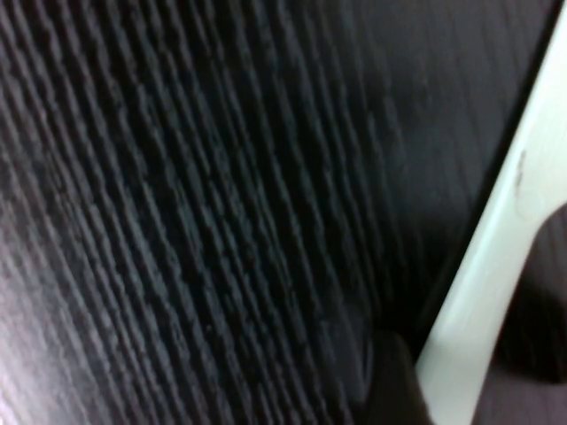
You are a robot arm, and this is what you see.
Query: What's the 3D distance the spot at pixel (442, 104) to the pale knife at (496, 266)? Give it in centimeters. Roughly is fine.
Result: around 4 centimeters
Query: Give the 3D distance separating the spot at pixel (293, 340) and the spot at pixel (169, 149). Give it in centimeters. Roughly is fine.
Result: around 5 centimeters
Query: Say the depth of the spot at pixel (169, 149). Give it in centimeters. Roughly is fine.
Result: around 11 centimeters
